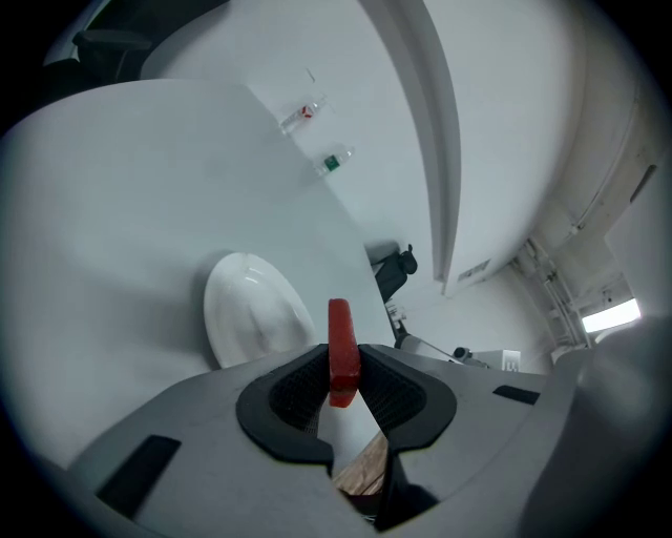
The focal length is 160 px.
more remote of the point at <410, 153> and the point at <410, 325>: the point at <410, 325>
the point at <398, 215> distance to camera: 110.4cm
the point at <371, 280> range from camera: 72.5cm
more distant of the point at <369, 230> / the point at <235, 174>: the point at <369, 230>
